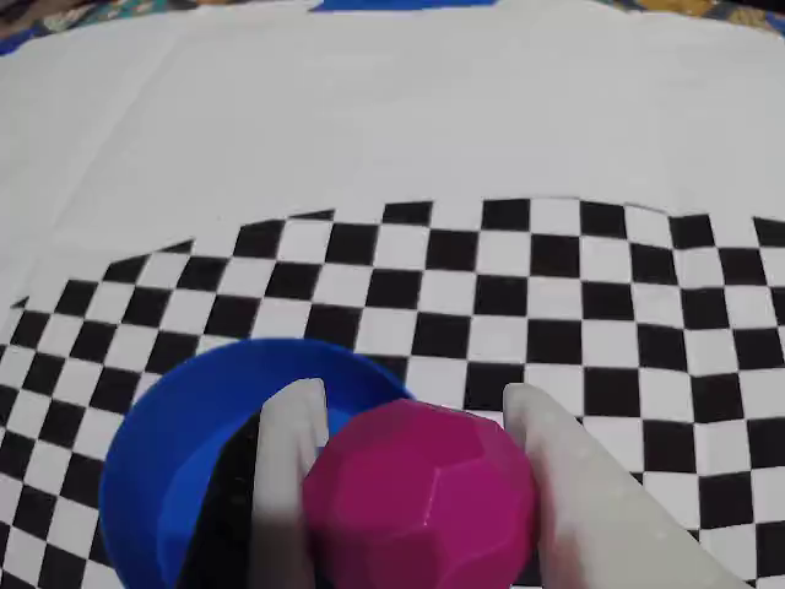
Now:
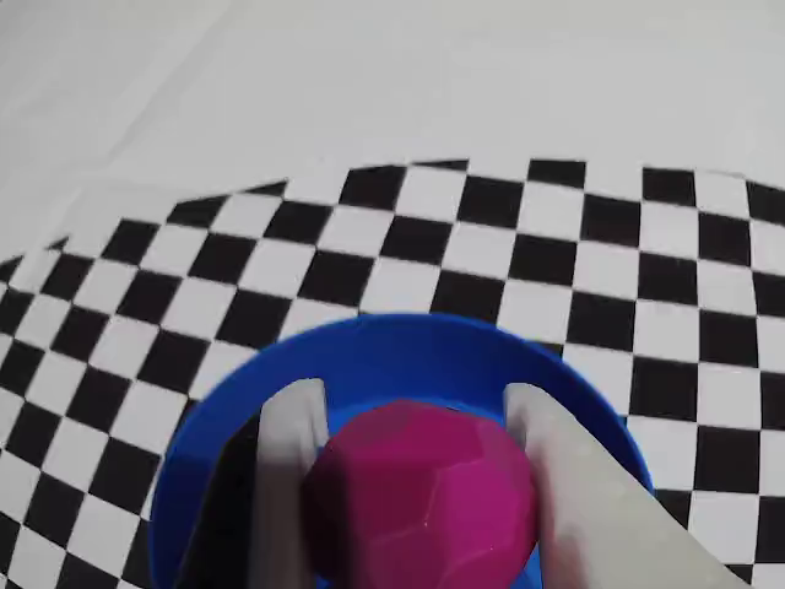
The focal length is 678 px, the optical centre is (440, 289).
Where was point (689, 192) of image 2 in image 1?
[525, 217]
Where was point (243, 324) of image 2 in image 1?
[162, 358]
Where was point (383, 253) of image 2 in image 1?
[267, 294]
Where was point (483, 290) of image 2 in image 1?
[344, 318]
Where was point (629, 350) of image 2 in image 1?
[465, 357]
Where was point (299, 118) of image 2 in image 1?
[202, 184]
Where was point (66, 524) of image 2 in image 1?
[44, 523]
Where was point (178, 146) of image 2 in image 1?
[108, 215]
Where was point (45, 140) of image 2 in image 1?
[1, 213]
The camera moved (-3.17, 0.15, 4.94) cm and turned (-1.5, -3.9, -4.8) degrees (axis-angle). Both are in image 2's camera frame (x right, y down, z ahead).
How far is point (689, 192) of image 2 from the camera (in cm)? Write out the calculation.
In image 1: (525, 217)
Lens distortion: too large to triangulate
Depth by eye ≈ 22.1 cm
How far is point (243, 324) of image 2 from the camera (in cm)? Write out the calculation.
In image 1: (162, 358)
Lens distortion: too large to triangulate
Depth by eye ≈ 19.6 cm
